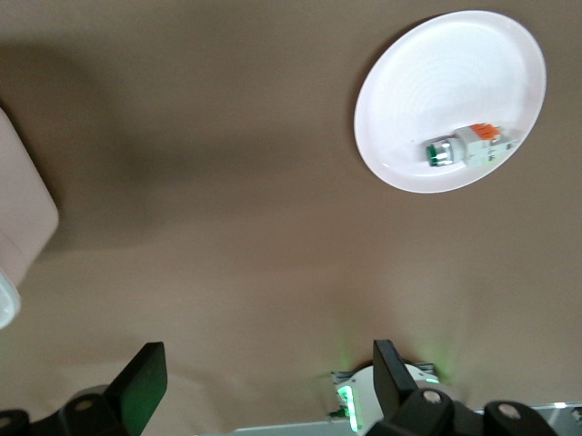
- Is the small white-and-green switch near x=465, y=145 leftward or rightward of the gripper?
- Right
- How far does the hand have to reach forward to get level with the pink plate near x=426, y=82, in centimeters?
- About 20.4 cm
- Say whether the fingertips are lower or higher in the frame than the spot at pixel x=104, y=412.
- Higher
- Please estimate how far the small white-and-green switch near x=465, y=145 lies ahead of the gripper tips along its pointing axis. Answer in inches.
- About 8.3 in
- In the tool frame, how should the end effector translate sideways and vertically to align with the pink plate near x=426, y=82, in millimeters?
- Right: 146 mm, then up: 174 mm
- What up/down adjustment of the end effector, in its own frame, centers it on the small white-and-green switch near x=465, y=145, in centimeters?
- Up: 11.2 cm
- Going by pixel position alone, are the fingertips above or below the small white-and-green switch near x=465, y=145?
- Below
